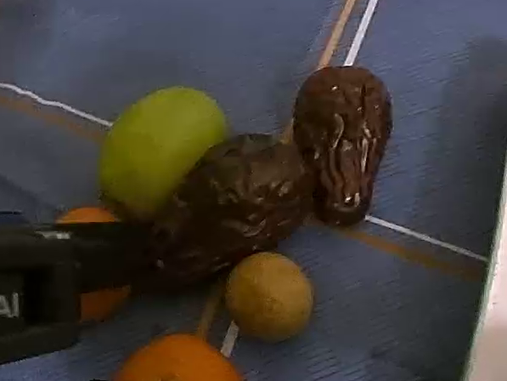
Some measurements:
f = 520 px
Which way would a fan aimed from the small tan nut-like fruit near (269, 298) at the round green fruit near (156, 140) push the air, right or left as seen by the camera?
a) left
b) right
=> a) left
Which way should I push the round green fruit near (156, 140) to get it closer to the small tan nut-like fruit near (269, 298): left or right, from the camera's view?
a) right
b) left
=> a) right
